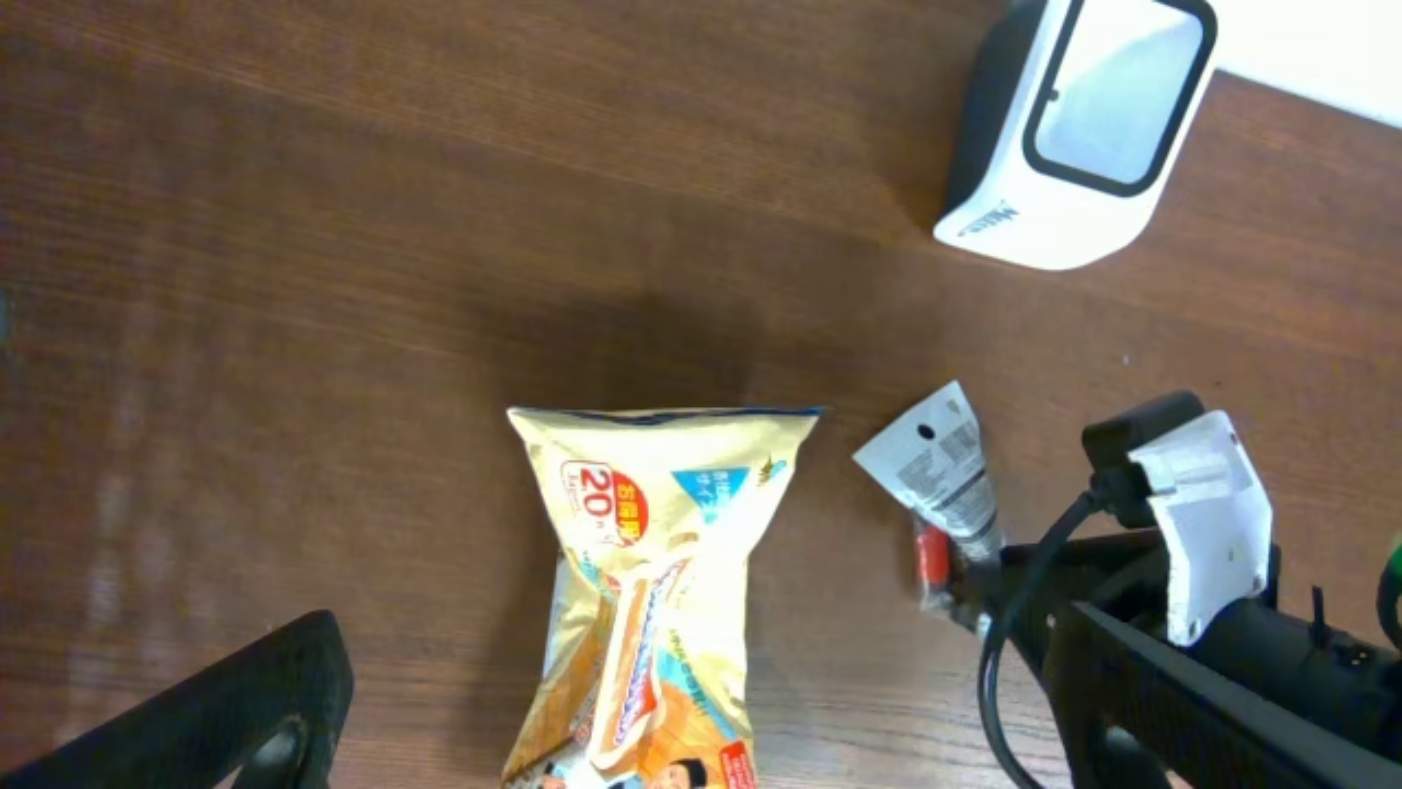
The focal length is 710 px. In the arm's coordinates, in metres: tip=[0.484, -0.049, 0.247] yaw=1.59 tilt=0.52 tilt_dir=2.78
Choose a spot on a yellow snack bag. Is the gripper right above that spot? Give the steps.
Yellow snack bag: at (664, 481)
Where the gripper would land: (601, 494)
Gap right in the picture ≈ 0.026 m
Gap up in the picture ≈ 0.003 m
Picture right, in the arm's axes = (cos(yaw), sin(yaw)) = (cos(1.59), sin(1.59)) = (-0.019, 1.000)
Picture up, in the arm's axes = (-sin(yaw), cos(yaw)) = (-1.000, -0.019)
Move = gap right × picture right + gap up × picture up = 0.026 × (-0.019, 1.000) + 0.003 × (-1.000, -0.019) = (-0.003, 0.026) m
Goal = tip + move = (0.484, -0.049) + (-0.003, 0.026) = (0.481, -0.023) m
Distance to move = √((-0.003)² + 0.026²) = 0.026 m
Lined up (within 0.02 m)? 0.026 ≥ 0.02, so no
